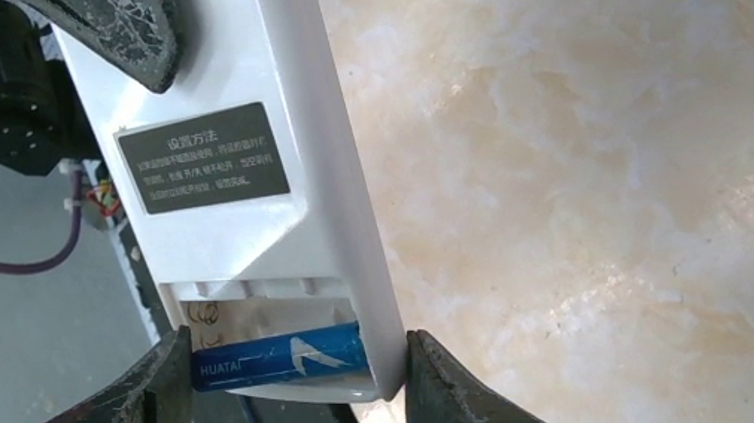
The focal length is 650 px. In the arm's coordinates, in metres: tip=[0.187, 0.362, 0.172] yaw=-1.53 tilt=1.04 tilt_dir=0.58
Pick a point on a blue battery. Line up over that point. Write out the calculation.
Blue battery: pixel (322, 352)
Going straight down, the gripper lands at: (303, 344)
Error right in the image ~ 0.014 m
Error up in the image ~ 0.001 m
Image right, in the arm's axes = (cos(yaw), sin(yaw)) = (cos(-1.53), sin(-1.53)) = (0.041, -0.999)
Image up, in the arm's axes = (-sin(yaw), cos(yaw)) = (0.999, 0.041)
Move = error right * image right + error up * image up = 0.014 * (0.041, -0.999) + 0.001 * (0.999, 0.041) = (0.002, -0.014) m
Goal = tip + move = (0.187, 0.362) + (0.002, -0.014) = (0.189, 0.348) m
Distance to move = sqrt(0.002**2 + (-0.014)**2) = 0.014 m
Lined up before the move (within 0.02 m)? 0.014 < 0.02, so yes
